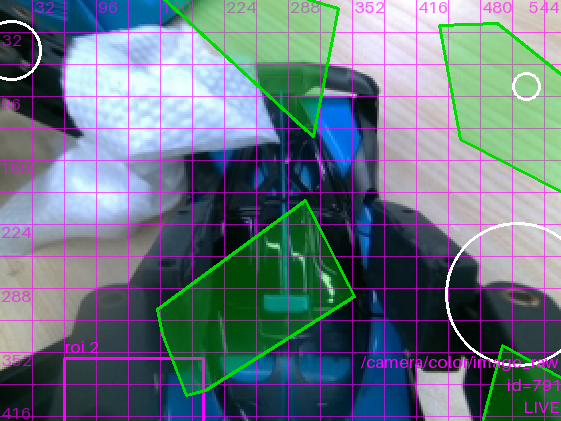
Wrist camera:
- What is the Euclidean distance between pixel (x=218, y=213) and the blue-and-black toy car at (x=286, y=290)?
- approx. 2.6 cm
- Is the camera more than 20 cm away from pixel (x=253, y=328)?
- no
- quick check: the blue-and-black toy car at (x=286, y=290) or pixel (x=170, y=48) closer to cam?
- the blue-and-black toy car at (x=286, y=290)
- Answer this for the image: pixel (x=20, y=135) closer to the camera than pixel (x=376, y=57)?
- yes
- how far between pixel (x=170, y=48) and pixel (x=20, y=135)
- approx. 9.8 cm
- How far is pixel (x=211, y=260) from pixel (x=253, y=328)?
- approx. 1.8 cm
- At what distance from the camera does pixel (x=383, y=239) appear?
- approx. 8.5 cm
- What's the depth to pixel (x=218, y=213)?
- approx. 9.5 cm
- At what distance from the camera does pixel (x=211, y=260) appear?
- approx. 8.6 cm
